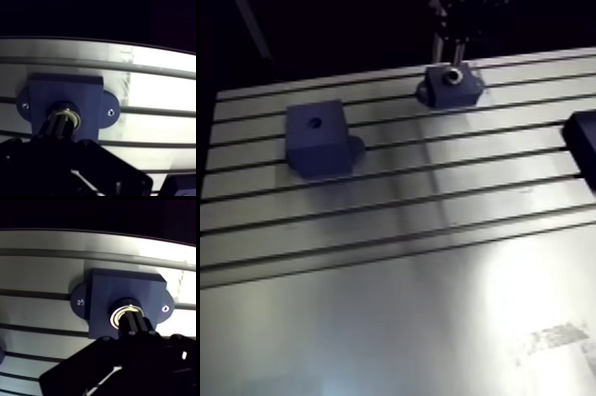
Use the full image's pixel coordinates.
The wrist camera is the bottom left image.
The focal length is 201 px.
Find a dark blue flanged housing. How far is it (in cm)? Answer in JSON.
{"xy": [101, 296], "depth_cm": 20.0}
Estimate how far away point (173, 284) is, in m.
0.219
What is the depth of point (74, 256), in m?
0.210
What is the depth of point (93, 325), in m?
0.212
